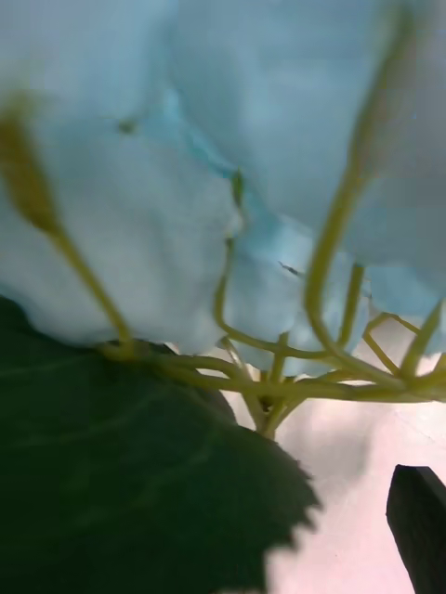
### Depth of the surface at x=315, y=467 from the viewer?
11.6 cm, roughly.

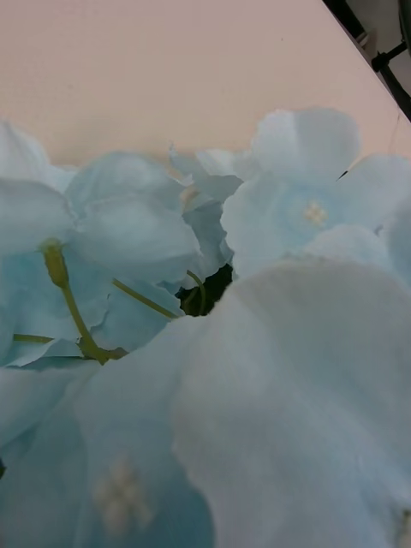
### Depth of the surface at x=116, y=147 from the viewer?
12.8 cm, roughly.

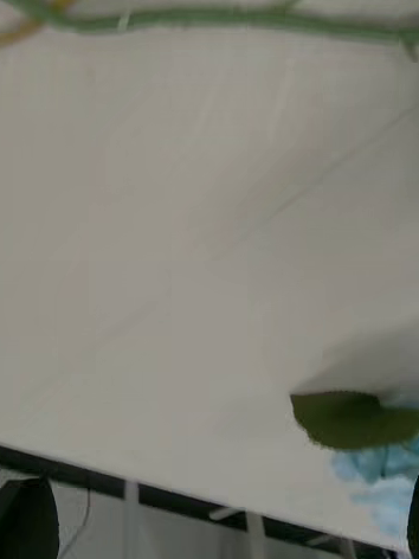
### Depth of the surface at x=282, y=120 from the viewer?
20.6 cm, roughly.

